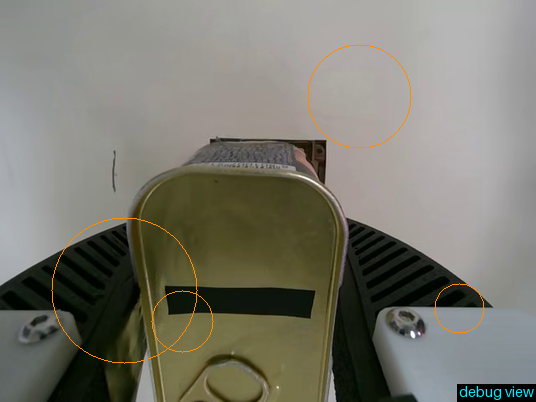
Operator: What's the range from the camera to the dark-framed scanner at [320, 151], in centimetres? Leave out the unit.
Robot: 16.0
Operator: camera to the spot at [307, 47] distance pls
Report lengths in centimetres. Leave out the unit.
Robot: 14.8
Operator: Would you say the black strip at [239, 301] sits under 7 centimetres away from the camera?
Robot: no
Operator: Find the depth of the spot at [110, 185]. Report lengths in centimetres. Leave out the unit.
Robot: 18.0
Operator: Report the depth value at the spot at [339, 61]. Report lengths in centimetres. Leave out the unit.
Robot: 14.7
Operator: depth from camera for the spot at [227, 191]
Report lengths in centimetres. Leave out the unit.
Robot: 8.6
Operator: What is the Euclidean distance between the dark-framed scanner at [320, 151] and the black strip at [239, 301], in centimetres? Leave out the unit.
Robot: 9.0
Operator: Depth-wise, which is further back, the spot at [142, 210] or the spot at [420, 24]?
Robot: spot at [420, 24]
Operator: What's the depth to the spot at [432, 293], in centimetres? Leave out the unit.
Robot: 8.0
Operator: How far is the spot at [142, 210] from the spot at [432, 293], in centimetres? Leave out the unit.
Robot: 7.6
